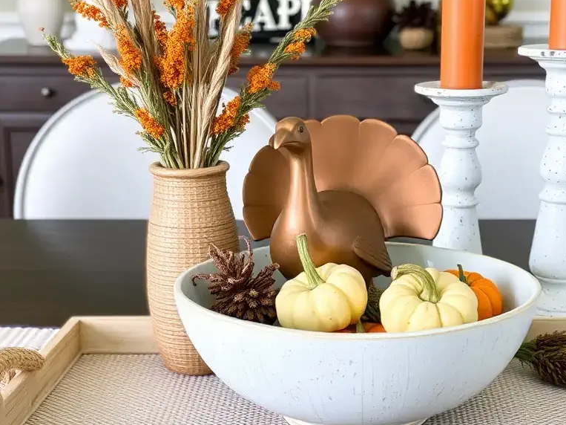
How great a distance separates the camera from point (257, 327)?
600mm

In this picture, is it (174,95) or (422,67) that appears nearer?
(174,95)

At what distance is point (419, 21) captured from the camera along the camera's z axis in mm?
2397

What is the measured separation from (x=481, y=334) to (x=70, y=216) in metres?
1.12

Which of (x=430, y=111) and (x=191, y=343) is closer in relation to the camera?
(x=191, y=343)

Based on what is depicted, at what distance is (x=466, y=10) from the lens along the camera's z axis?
0.84 metres

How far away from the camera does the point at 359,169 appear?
794mm

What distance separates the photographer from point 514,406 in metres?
0.71

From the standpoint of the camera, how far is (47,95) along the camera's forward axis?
2420mm

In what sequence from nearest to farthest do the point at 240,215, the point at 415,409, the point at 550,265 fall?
the point at 415,409 → the point at 550,265 → the point at 240,215

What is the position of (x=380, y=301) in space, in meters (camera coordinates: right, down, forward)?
(0.07, 0.07, 0.66)

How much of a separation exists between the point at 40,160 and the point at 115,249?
38 cm

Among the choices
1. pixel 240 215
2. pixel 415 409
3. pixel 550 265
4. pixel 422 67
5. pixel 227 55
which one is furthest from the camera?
pixel 422 67

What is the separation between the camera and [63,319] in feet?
3.24

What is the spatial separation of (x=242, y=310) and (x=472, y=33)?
1.23 ft

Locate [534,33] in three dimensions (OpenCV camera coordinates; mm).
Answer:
(764, -545, 2660)

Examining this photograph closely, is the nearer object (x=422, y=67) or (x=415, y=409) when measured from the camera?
(x=415, y=409)

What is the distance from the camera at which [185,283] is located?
2.34 feet

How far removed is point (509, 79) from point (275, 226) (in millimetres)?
1605

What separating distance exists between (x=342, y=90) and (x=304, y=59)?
0.42 feet

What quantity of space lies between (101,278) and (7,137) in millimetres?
1477

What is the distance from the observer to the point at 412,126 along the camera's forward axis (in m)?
2.31

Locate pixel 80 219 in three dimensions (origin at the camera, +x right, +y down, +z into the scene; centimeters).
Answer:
(-33, 1, 146)
